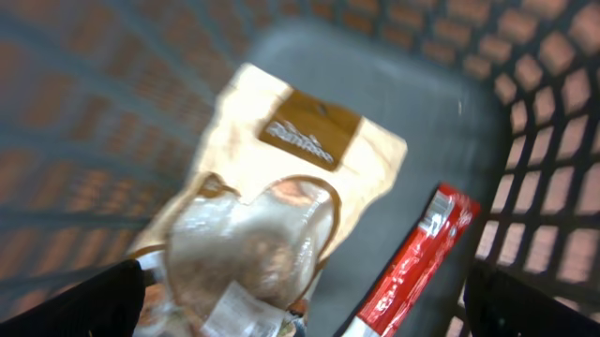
Query: How far are the gripper fingertips from the red bar wrapper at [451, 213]? Measure in millimeters. Number only.
Result: 187
